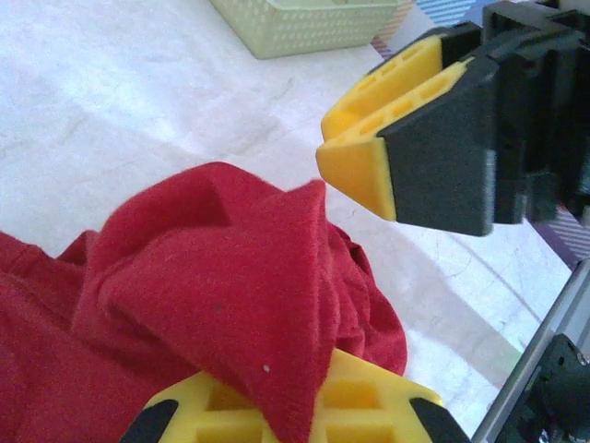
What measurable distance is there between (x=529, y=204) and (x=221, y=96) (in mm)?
376

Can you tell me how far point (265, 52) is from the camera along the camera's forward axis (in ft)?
1.609

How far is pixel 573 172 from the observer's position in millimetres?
110

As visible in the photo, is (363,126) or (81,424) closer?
(363,126)

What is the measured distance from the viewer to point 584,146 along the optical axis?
10.3 centimetres

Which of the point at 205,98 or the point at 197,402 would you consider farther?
the point at 205,98

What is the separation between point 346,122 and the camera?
16.8cm

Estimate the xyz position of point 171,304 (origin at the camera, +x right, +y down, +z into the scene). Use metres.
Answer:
(-0.024, 0.017, 0.074)

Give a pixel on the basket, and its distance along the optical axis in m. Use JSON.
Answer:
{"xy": [304, 24], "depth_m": 0.483}

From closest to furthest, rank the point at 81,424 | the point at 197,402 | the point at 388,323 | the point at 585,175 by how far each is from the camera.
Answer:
the point at 197,402 → the point at 585,175 → the point at 81,424 → the point at 388,323

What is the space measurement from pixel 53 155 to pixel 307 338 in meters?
0.334

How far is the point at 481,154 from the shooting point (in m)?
0.112

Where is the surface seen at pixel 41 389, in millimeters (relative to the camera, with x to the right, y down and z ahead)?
(-133, 89, 191)

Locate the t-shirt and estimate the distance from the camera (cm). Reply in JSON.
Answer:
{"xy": [212, 277], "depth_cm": 7.6}

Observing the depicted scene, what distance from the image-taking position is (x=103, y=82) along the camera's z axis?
1.223 feet

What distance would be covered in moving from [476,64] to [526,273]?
19.18 inches

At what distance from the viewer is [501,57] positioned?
0.104 metres

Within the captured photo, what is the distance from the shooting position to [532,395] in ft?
1.242

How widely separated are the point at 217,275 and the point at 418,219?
8.3 cm
